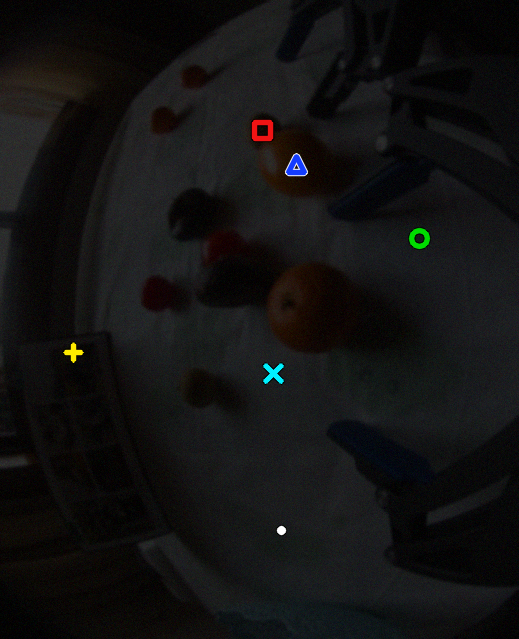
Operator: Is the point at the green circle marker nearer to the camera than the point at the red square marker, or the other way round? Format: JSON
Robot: {"estimate": "point at the green circle marker"}
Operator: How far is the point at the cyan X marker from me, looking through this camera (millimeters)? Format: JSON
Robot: {"estimate_mm": 136}
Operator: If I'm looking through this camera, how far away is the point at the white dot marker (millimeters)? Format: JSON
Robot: {"estimate_mm": 130}
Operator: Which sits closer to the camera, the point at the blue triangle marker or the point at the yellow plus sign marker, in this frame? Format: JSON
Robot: {"estimate": "point at the blue triangle marker"}
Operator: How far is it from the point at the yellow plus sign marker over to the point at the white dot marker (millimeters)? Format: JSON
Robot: {"estimate_mm": 308}
